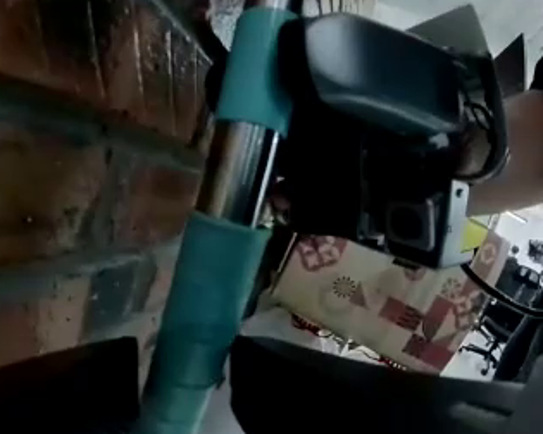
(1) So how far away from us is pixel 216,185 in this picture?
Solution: 77 mm
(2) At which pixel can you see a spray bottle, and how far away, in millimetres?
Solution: The camera can't see the spray bottle from here.
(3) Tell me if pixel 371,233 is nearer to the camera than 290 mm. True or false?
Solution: true
